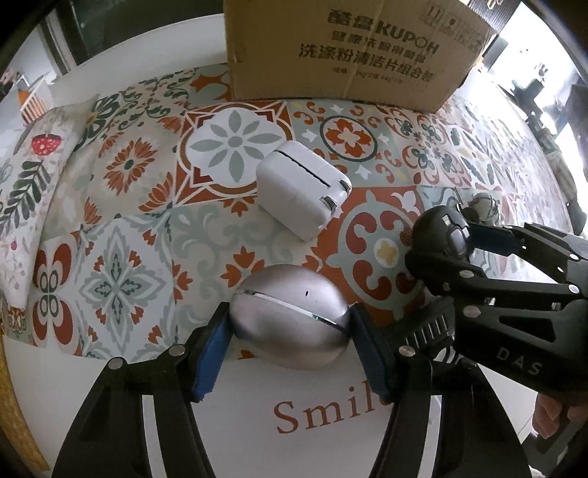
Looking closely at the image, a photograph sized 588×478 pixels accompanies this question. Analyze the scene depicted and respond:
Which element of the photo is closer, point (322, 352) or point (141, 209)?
point (322, 352)

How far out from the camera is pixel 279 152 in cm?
10.5

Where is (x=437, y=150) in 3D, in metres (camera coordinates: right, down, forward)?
(0.153, -0.104, 0.184)

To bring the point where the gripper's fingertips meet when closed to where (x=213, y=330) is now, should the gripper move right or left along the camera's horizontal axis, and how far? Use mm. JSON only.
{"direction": "left", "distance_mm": 33}

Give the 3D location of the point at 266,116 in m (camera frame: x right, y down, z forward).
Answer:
(-0.021, -0.112, 0.166)

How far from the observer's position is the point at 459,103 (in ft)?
0.770

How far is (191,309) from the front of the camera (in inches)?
4.84

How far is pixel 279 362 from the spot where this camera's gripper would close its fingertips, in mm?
37

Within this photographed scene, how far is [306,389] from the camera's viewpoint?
118 mm

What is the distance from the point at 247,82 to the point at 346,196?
13.4 cm

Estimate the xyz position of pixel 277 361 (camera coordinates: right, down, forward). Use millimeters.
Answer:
(-7, 54, 99)

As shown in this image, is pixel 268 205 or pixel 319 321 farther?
pixel 268 205

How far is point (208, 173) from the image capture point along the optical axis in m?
0.147

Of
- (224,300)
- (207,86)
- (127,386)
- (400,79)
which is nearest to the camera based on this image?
(127,386)

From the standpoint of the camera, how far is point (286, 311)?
9.8 centimetres

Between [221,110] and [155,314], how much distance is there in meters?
0.170

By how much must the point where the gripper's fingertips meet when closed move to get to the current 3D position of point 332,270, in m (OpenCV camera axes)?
(0.025, -0.022, 0.008)

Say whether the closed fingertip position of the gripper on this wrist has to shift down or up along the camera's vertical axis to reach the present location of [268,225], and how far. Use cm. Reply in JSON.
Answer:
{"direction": "up", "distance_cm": 5.0}

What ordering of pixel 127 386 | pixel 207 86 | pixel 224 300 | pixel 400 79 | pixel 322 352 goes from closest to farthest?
pixel 127 386 < pixel 322 352 < pixel 224 300 < pixel 400 79 < pixel 207 86

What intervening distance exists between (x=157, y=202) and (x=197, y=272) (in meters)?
0.061

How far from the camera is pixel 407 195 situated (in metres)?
0.161

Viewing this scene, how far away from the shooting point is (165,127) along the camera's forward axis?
6.09 inches

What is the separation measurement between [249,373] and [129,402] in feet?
0.257

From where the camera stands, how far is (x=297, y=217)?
11.5 centimetres

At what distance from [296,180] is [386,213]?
8.6 centimetres

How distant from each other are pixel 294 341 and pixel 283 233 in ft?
0.227

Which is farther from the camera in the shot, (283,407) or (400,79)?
(400,79)
